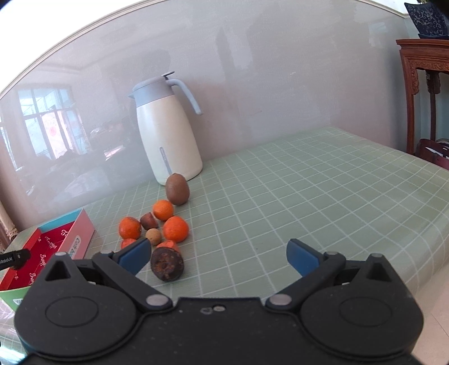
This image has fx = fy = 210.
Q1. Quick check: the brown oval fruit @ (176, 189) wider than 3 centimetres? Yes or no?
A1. yes

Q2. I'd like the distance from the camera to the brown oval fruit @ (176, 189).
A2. 38.4 centimetres

